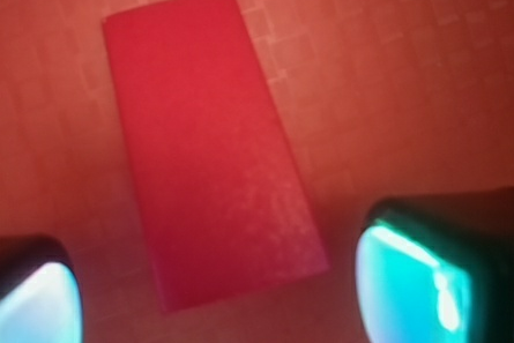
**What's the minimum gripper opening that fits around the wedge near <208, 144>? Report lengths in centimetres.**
2.9 centimetres

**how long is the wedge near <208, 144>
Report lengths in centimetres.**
5.8 centimetres

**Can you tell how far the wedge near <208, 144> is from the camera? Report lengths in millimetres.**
72 millimetres

